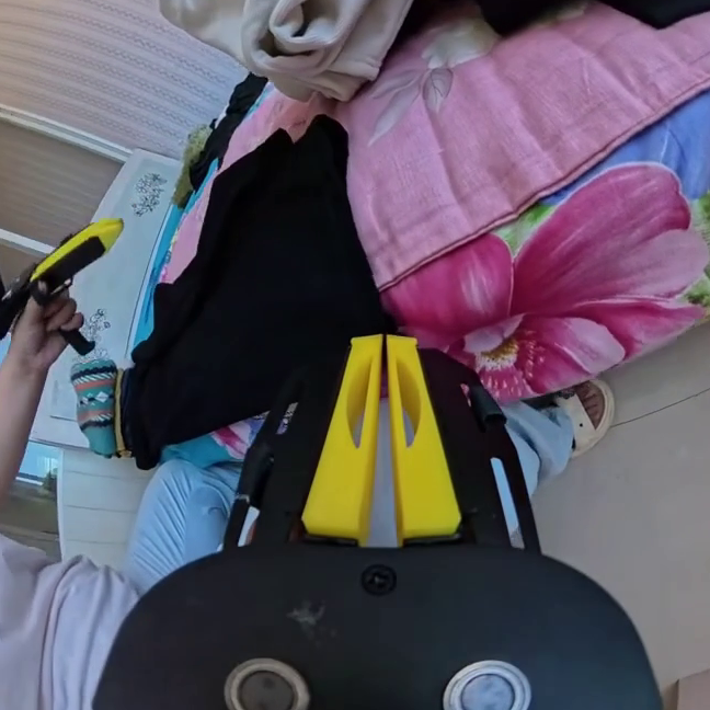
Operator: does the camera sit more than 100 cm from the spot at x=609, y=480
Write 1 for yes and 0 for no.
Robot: 0
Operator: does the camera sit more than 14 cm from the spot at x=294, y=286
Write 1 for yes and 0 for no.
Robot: 1
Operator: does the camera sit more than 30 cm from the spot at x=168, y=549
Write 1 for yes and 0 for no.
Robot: 1
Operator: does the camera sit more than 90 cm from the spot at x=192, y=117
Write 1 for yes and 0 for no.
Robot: 1
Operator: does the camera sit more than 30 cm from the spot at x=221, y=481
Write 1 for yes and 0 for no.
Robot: 1
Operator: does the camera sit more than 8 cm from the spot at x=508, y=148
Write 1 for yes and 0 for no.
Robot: 1
